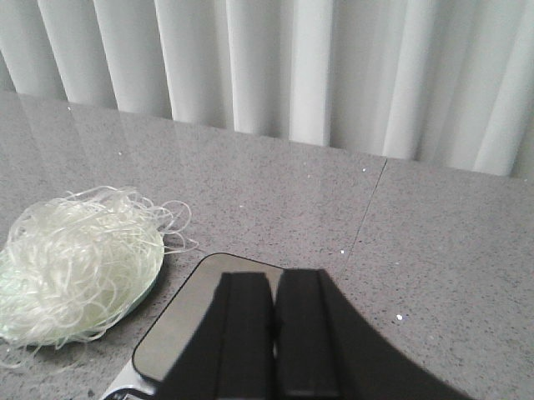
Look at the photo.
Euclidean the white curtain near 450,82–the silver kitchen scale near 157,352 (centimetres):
52.5
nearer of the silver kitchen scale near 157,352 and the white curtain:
silver kitchen scale
